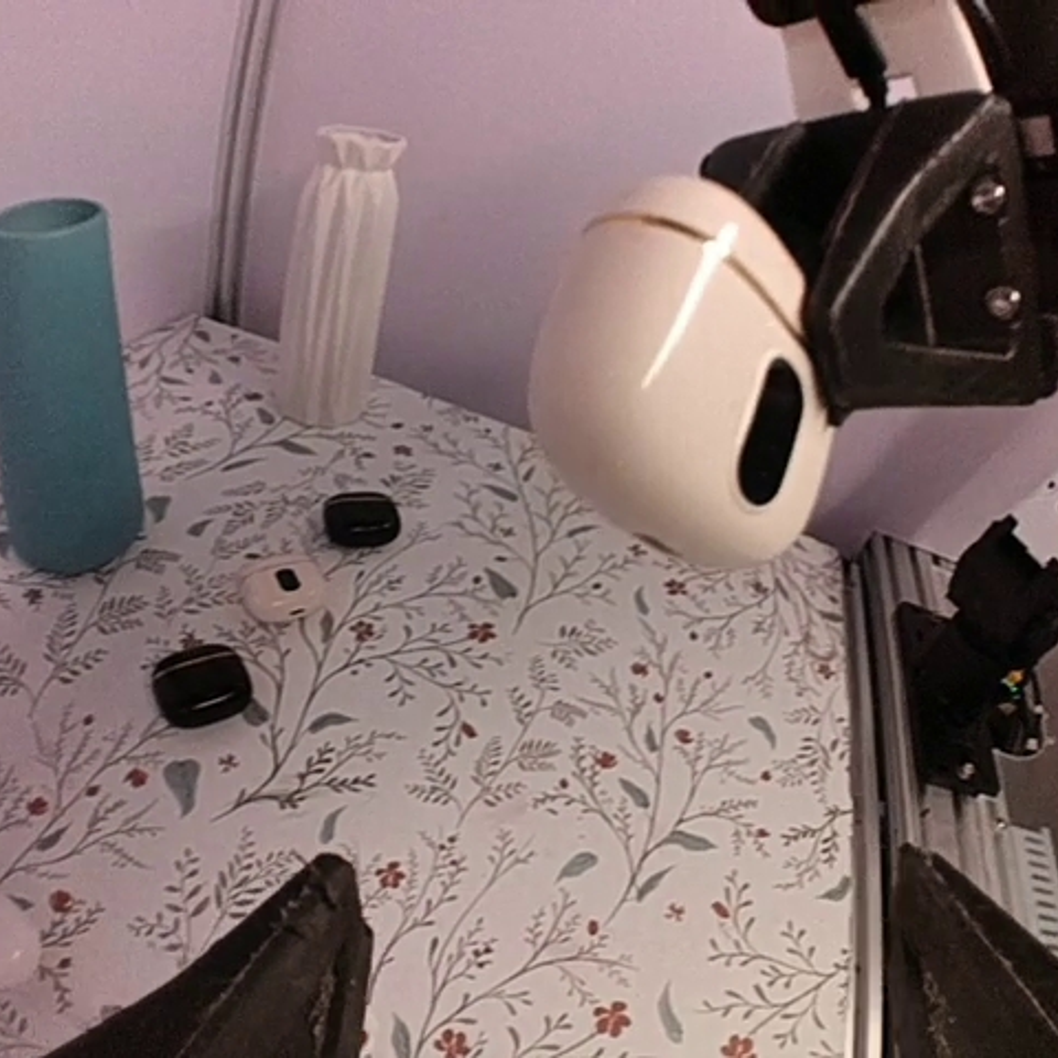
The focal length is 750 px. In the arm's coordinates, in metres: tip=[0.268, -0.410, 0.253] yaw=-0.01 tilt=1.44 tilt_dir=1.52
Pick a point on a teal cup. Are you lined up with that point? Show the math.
Teal cup: at (56, 386)
Going straight down, the gripper lands: below the image
Offset right in the image ≈ -0.284 m
Offset up in the image ≈ 0.254 m
Image right, in the arm's axes = (cos(yaw), sin(yaw)) = (cos(-0.01), sin(-0.01)) = (1.000, -0.010)
Image up, in the arm's axes = (-sin(yaw), cos(yaw)) = (0.010, 1.000)
Move = offset right × image right + offset up × image up = -0.284 × (1.000, -0.010) + 0.254 × (0.010, 1.000) = (-0.281, 0.257) m
New position = tip + move = (0.268, -0.410) + (-0.281, 0.257) = (-0.013, -0.153) m
Distance to move = √((-0.281)² + 0.257²) = 0.381 m
Lined up (within 0.02 m)? 0.381 ≥ 0.02, so no
